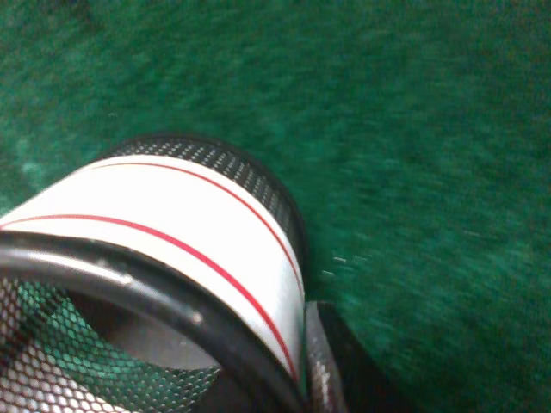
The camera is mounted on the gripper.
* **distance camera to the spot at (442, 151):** 24.4 centimeters
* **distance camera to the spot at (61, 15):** 23.0 centimeters
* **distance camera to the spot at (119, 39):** 23.2 centimeters
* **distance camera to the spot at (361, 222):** 24.7 centimeters
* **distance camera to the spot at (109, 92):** 23.5 centimeters
